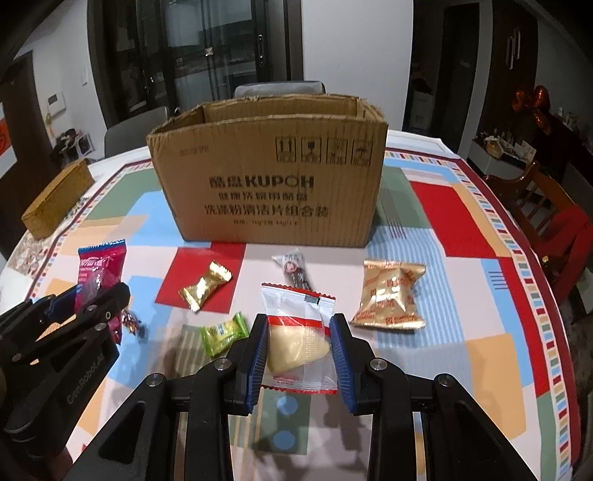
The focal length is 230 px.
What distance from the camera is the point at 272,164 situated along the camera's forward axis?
20.0 cm

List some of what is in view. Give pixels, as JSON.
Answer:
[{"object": "clear-wrapped pale pastry", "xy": [298, 345]}]

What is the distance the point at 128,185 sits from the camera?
0.45 metres

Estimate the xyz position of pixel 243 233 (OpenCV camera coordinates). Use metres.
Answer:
(-0.061, -0.009, 0.266)

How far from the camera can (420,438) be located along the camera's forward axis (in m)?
0.12

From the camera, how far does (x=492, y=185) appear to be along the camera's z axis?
1668mm

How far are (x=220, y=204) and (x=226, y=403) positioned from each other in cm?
20.8

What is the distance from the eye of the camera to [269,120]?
0.17 m

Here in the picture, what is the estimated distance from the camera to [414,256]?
0.26m

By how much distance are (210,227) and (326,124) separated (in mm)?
174

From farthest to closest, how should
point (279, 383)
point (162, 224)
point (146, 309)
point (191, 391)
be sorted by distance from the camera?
point (162, 224) → point (146, 309) → point (279, 383) → point (191, 391)

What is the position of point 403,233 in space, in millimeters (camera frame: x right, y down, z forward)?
(142, -12, 290)

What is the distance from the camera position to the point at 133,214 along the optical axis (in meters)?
0.35

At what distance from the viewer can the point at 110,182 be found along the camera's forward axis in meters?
0.49

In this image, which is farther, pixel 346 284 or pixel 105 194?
pixel 105 194

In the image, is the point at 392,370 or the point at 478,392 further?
the point at 478,392

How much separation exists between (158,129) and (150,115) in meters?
0.73

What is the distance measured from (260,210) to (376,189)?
0.12 metres
